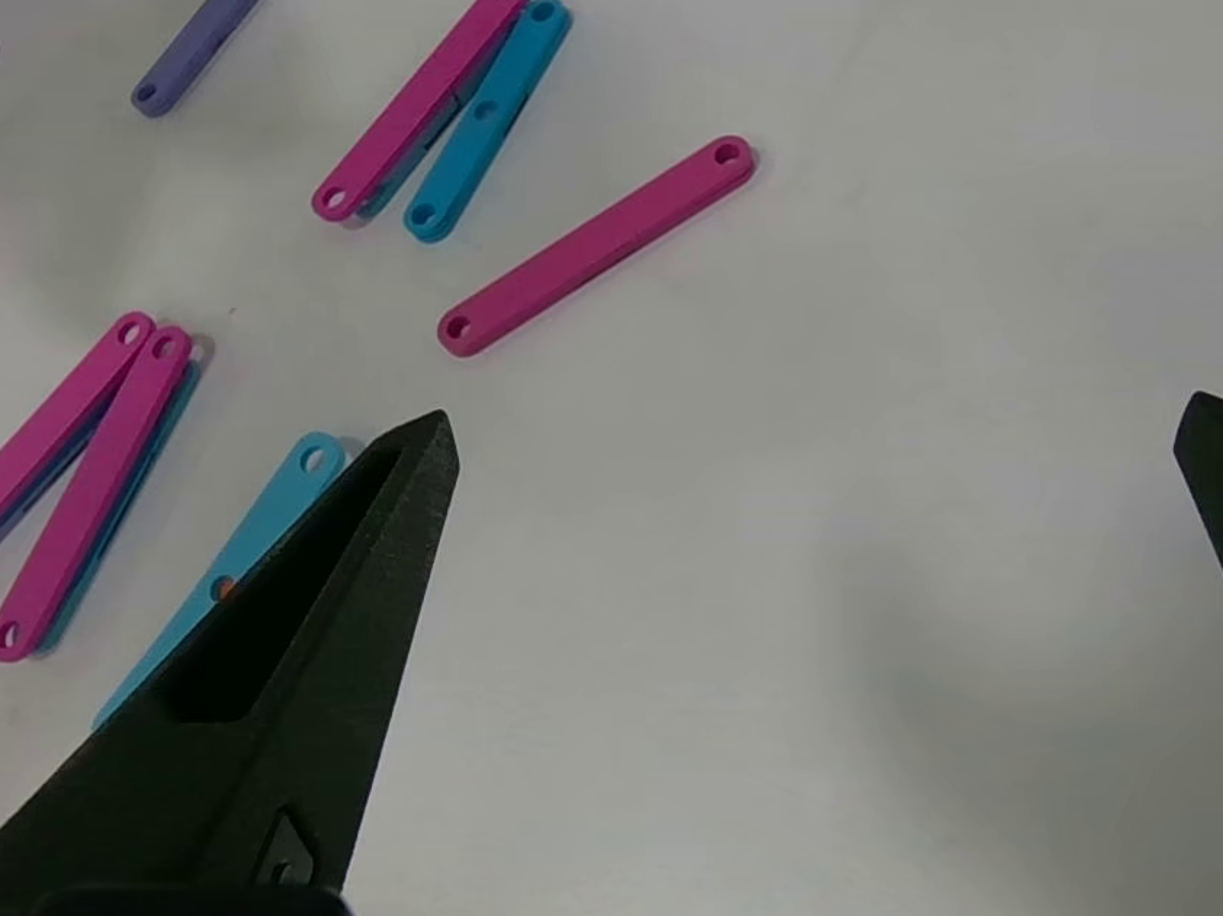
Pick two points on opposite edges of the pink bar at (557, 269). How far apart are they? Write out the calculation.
True size ≈ 12.7 cm
Endpoints: (442, 343), (750, 148)
Size in the image = √((750 - 442)² + (343 - 148)²) = 365 px
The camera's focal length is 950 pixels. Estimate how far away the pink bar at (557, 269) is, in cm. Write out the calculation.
Depth = focal length · true size / size in the image = 950 · 12.7 / 365 = 33.1 cm
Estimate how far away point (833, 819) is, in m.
0.248
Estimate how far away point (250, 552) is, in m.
0.310
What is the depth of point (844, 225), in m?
0.320
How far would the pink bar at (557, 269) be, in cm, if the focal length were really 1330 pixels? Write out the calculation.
Depth = focal length · true size / size in the image = 1330 · 12.7 / 365 = 46.3 cm
